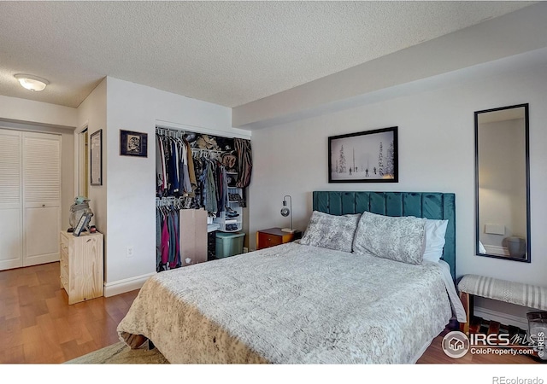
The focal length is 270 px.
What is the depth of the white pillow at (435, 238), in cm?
240.6
